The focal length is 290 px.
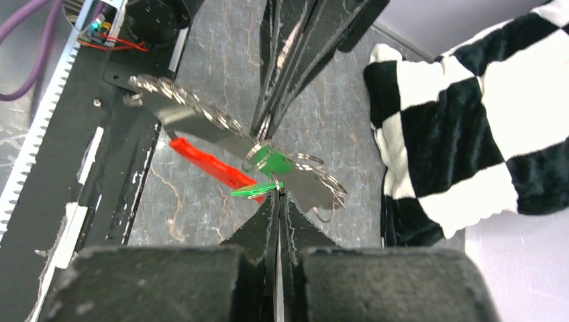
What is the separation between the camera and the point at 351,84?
58.3cm

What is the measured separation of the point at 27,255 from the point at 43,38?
9.89 inches

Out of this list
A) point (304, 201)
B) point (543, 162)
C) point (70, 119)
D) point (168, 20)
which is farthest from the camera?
point (543, 162)

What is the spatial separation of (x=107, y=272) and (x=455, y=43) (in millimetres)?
911

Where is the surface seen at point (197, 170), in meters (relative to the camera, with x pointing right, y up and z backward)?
(-0.121, -0.012, -0.412)

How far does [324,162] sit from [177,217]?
26.3 cm

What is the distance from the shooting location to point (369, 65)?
0.591m

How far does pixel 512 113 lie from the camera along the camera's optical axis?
439 millimetres

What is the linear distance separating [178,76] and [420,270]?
17.48 inches

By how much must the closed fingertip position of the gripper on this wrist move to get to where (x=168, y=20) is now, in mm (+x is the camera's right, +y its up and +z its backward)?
(-126, 173, -169)

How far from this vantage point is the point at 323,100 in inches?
21.31

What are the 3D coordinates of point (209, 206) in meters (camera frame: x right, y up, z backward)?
(-0.104, -0.064, -0.412)

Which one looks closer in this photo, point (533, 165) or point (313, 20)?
point (313, 20)

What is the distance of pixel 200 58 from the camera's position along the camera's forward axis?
0.440 meters

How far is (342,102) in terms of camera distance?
562mm

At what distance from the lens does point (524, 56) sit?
17.74 inches

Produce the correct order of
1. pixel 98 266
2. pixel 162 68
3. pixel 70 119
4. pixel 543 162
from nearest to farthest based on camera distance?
pixel 98 266, pixel 70 119, pixel 162 68, pixel 543 162

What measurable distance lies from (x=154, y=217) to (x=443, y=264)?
0.395 metres

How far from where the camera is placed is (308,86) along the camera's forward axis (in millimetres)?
531

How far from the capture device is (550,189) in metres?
0.465

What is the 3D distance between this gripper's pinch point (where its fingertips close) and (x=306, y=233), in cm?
6.1

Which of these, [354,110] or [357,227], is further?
[354,110]

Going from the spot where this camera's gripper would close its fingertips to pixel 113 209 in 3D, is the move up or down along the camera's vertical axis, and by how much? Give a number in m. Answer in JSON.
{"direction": "down", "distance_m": 0.042}

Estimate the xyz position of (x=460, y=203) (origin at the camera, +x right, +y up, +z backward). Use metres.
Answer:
(0.304, -0.071, -0.493)

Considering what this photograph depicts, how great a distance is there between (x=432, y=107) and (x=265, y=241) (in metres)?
0.477

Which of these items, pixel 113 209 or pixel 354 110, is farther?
pixel 354 110

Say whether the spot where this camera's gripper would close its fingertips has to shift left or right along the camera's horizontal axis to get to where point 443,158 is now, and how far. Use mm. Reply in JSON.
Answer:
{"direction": "right", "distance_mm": 263}
